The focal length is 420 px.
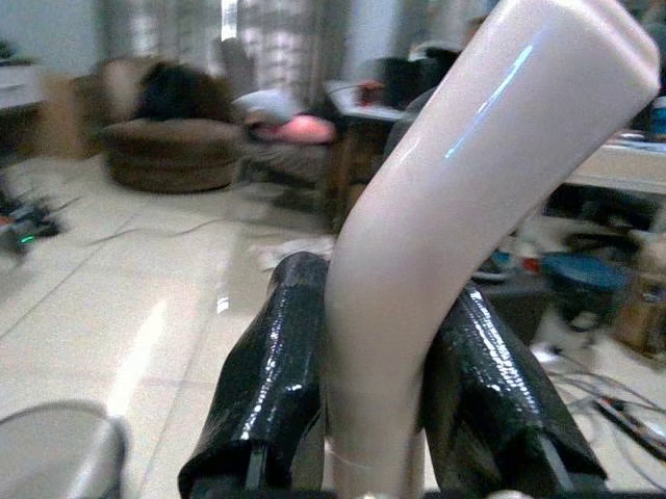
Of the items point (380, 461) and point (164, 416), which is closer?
point (380, 461)

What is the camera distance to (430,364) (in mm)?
69

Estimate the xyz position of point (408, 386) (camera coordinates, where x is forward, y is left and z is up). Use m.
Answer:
(0.071, -0.013, -0.024)

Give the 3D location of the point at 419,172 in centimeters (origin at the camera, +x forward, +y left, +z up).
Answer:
(6.2, -1.3, 1.1)

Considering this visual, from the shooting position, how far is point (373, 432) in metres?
0.074

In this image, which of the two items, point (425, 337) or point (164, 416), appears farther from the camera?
point (164, 416)

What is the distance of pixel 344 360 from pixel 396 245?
0.022m

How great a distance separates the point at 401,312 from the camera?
65mm

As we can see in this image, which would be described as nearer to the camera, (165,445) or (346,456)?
(346,456)

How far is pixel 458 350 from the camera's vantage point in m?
0.060

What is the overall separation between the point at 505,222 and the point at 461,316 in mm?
16

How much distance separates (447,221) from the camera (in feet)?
0.203

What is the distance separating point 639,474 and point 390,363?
4.172ft

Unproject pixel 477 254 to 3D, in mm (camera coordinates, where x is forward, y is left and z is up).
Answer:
(64, -22, -1)

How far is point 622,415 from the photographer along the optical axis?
1128mm

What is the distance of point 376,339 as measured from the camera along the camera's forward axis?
67mm

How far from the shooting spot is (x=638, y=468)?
1001mm

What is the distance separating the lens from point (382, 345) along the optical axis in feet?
0.220

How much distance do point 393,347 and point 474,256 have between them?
0.019 meters

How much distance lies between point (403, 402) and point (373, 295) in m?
0.021
